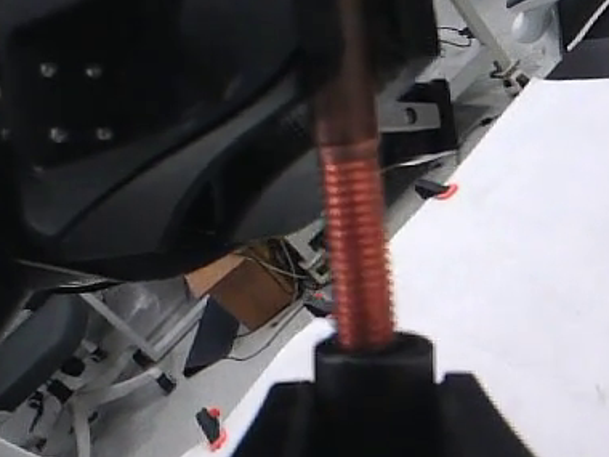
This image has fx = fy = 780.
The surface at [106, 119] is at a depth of 13.1 cm.
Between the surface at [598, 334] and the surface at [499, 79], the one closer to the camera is the surface at [598, 334].
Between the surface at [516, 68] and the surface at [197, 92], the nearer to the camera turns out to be the surface at [197, 92].
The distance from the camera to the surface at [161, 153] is 12.6 cm.
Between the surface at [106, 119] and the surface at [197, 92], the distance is 2.2 cm.
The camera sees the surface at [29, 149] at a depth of 14.1 cm.
